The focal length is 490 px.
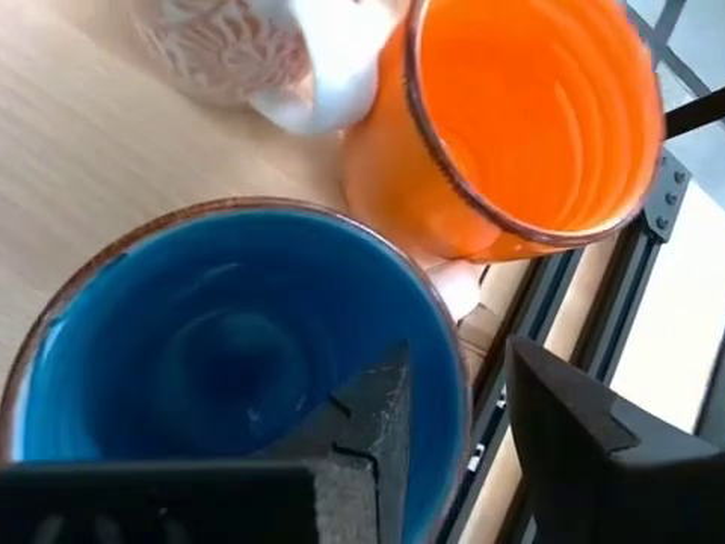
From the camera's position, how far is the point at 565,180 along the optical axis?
0.566ft

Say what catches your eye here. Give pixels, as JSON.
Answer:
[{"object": "blue mug", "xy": [185, 340]}]

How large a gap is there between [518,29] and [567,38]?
0.02 metres

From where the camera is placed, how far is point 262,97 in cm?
17.7

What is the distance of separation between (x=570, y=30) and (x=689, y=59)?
80.07 inches

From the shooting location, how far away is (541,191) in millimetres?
183

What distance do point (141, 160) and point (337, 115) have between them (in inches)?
4.00

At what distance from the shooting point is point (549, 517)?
7.7 centimetres

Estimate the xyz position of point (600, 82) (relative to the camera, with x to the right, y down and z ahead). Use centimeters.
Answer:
(8.0, -6.4, 15.5)

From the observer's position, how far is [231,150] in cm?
20.7

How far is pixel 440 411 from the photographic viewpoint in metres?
0.11

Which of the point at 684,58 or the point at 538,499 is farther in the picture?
the point at 684,58

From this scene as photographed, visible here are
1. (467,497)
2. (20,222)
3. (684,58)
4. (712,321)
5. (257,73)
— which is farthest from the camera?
(684,58)

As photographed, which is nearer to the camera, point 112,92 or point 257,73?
point 257,73

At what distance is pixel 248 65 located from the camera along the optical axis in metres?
0.16

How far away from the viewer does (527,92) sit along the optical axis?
180 millimetres

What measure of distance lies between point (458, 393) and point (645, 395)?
252 mm

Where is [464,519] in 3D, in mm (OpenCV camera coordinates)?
(51, 124, 240)
